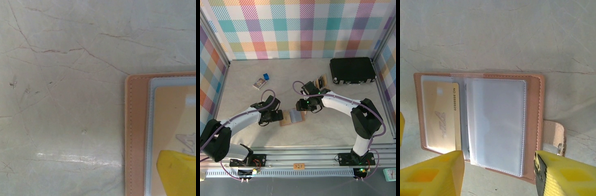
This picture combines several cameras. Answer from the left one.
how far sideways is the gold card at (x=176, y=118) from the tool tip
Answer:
Right: 7.6 cm
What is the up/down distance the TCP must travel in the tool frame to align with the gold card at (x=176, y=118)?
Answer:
Up: 0.6 cm
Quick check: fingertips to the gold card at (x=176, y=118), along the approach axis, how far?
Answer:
3.4 cm
